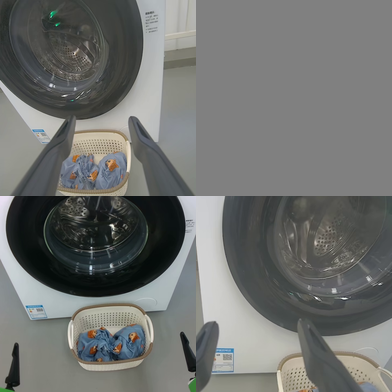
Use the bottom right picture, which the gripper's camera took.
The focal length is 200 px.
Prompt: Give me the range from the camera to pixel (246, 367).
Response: 57.6 cm

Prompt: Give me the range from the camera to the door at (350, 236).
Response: 48.5 cm

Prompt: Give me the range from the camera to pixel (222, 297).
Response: 43.1 cm

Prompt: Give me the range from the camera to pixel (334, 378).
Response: 7.6 cm

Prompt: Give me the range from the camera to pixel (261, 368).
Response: 59.3 cm

